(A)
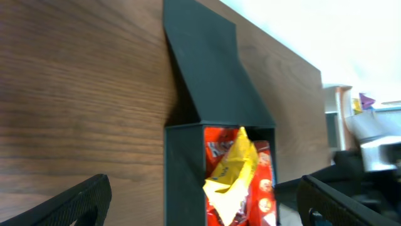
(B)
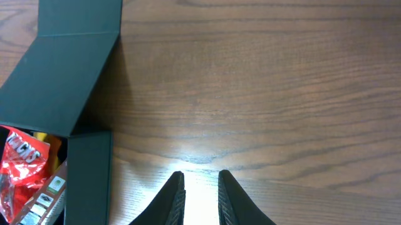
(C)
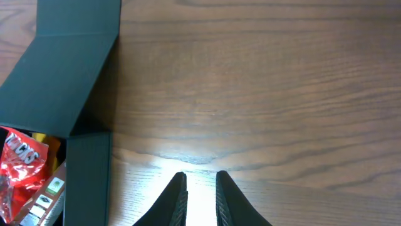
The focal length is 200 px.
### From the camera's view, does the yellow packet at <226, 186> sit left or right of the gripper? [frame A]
Right.

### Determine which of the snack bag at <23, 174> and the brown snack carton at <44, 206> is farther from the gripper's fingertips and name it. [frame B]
The snack bag.

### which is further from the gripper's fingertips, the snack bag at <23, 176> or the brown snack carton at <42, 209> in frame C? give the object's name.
The snack bag.

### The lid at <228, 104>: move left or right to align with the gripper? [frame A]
Left.

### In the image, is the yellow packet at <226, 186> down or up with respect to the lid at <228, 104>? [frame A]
Down.

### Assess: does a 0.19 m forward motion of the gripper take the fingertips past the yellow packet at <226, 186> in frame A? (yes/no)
Yes.

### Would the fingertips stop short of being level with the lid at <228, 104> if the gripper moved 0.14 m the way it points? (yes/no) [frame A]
Yes.

